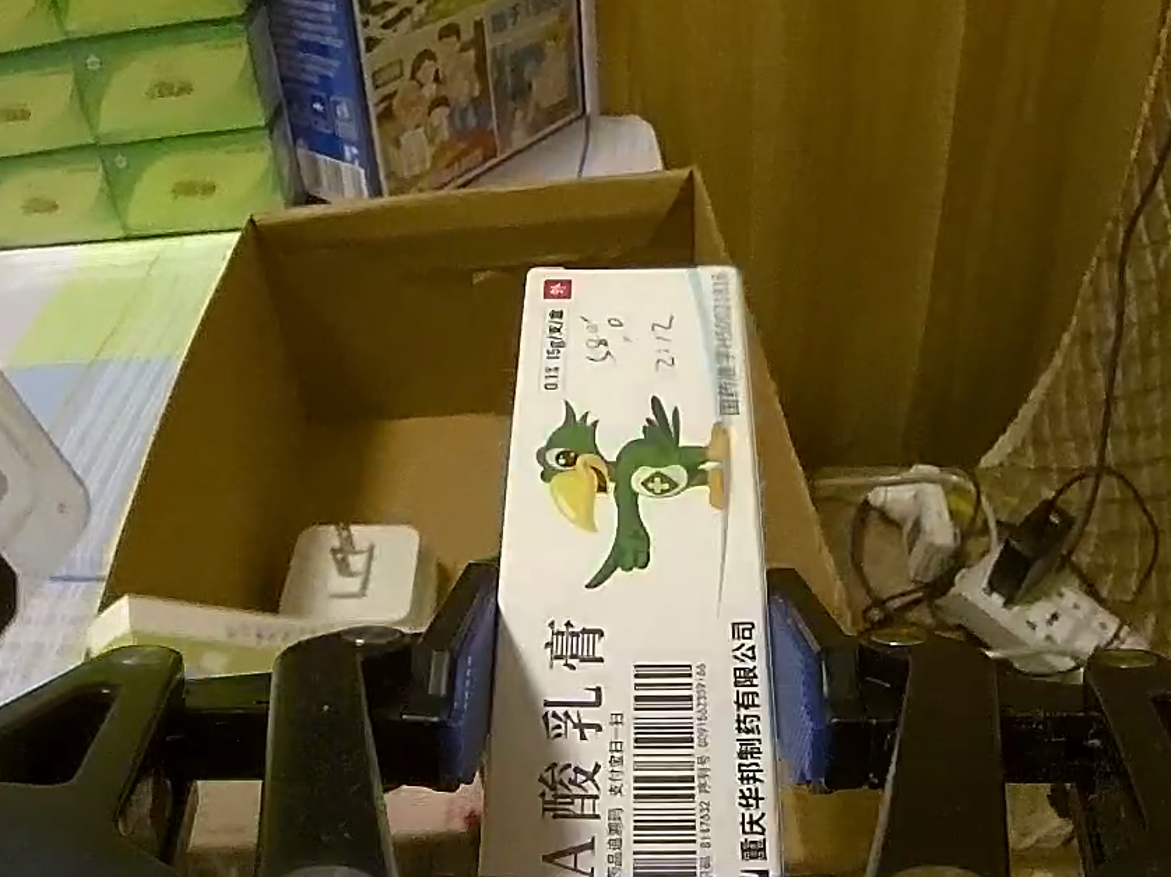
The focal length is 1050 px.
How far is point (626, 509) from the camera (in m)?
0.14
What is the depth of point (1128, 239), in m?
0.79
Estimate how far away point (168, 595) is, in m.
0.33
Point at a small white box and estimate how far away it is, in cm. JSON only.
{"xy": [629, 765], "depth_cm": 11.9}
